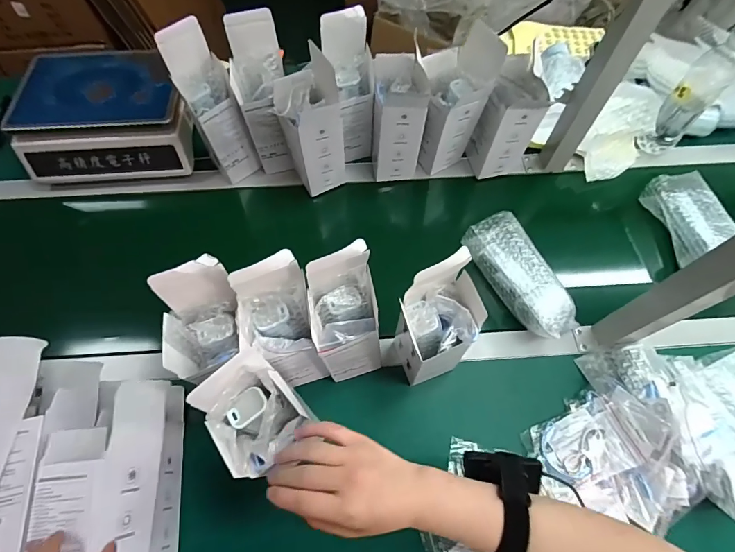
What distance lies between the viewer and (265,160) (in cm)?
71.3

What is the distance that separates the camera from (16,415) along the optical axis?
1.352 feet

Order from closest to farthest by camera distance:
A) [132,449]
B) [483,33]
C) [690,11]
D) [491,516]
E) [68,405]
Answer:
[491,516] < [132,449] < [68,405] < [483,33] < [690,11]

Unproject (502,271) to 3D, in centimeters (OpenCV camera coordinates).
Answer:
(20.6, -0.7, 59.6)

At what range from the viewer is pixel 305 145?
604mm

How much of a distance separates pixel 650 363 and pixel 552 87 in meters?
0.52

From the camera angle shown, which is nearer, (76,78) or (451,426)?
(451,426)

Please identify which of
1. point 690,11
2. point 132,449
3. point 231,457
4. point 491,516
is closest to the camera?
point 491,516

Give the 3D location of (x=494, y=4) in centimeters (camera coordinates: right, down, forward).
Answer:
(47.3, -100.9, 145.2)

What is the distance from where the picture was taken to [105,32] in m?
1.18

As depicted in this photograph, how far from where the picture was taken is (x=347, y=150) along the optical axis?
2.324ft

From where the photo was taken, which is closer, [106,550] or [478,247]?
[106,550]

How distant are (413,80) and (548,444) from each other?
0.55 metres

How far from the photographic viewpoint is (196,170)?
0.75 meters

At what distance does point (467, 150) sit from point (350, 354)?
479mm

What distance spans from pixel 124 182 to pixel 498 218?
2.255 feet

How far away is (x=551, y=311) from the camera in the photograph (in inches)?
21.92

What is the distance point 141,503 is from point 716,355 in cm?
74.2

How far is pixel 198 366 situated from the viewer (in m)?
0.44

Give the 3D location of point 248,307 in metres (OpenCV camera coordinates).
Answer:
(-0.129, 0.034, 0.423)

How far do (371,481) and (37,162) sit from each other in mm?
769

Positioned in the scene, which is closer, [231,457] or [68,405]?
[231,457]

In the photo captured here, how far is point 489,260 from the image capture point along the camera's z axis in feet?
2.03
